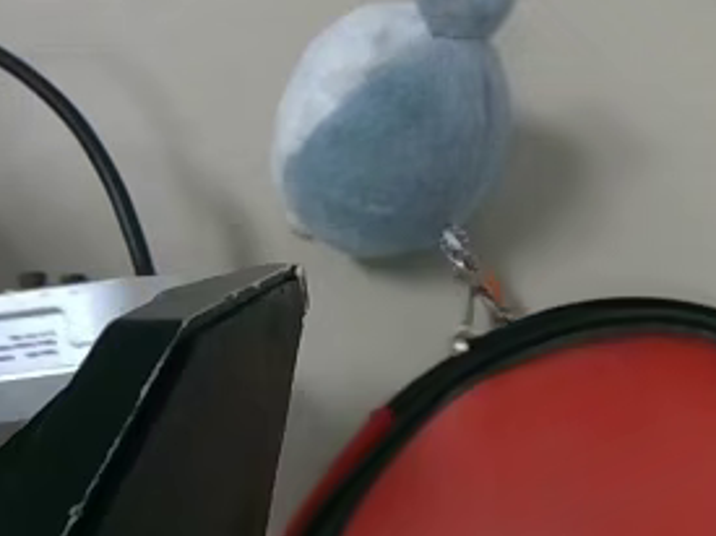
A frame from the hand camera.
How much extra distance from the camera does pixel (x=272, y=417) have compared with pixel (x=87, y=368)?
Around 2.1 cm
What's the range from the camera to pixel (x=14, y=456)?
Around 7.1 cm
Camera-to-pixel (x=42, y=214) range?
Around 33.9 cm
Say the depth of pixel (x=300, y=167).
Around 29.6 cm
